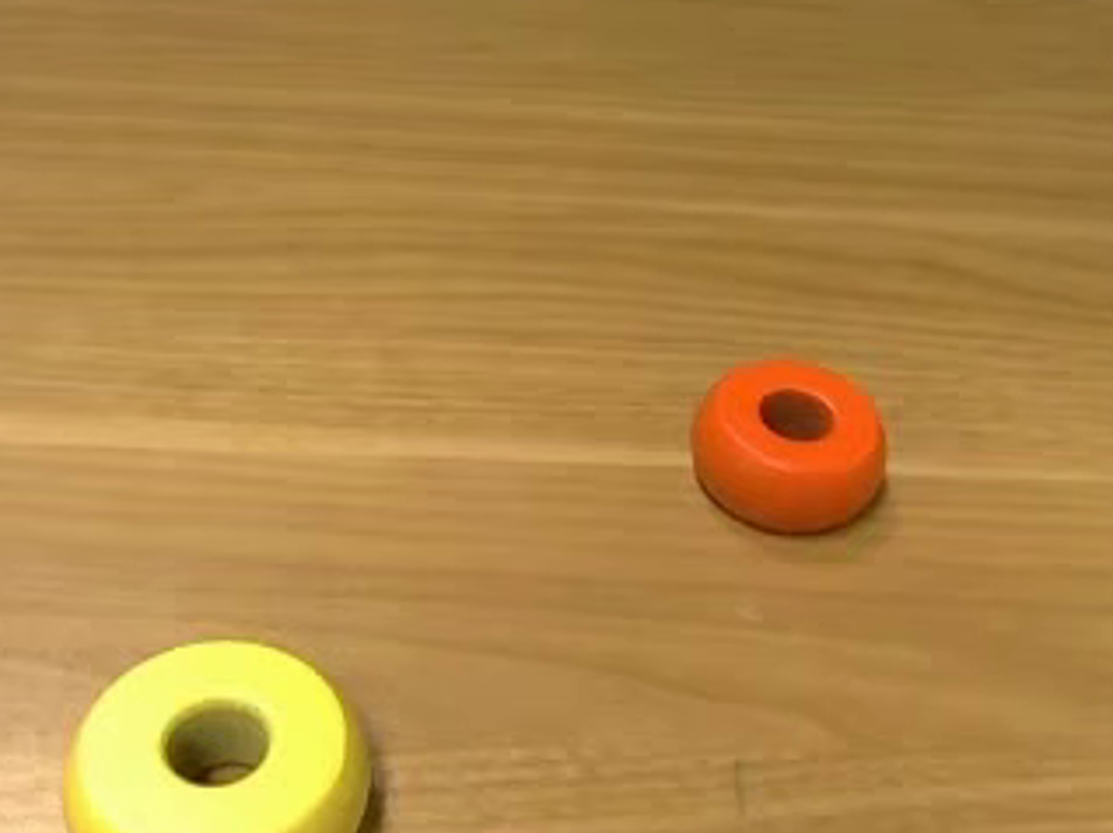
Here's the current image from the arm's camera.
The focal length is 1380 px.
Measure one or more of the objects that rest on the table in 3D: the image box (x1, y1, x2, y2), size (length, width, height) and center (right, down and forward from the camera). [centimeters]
1. orange ring: [693, 360, 886, 532]; [4.0, 3.8, 2.0]; [5.1, 1.1, 30.2] cm

